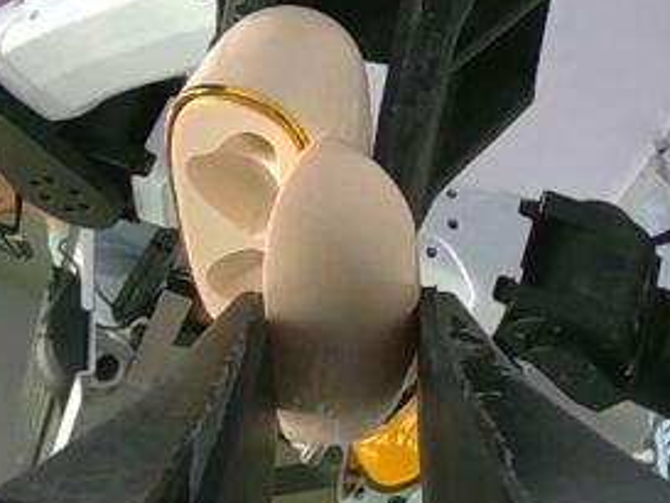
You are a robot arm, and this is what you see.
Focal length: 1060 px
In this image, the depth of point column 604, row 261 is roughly 52.4 cm.
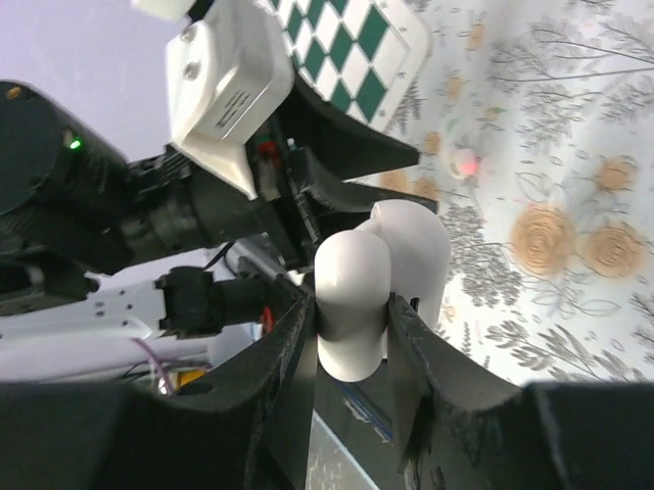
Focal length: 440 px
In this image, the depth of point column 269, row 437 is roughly 6.3 cm.
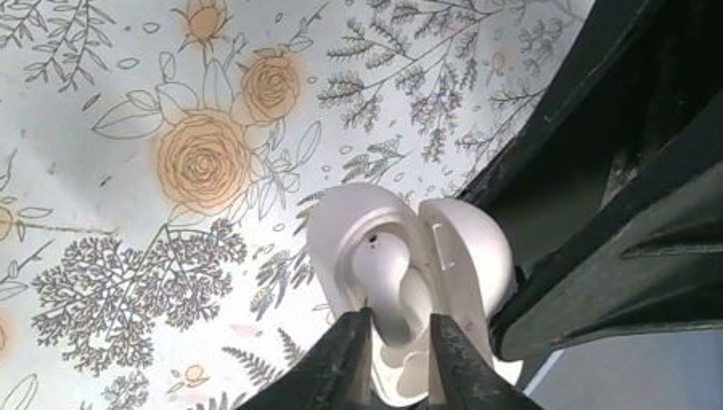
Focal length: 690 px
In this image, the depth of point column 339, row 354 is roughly 11.2 cm.
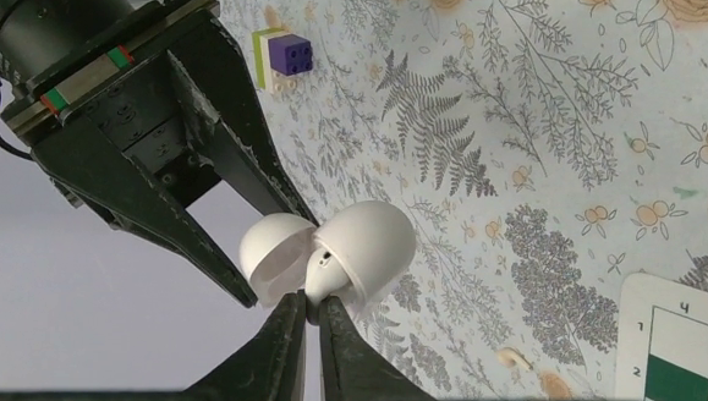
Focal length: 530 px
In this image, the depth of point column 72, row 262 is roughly 65.3 cm.
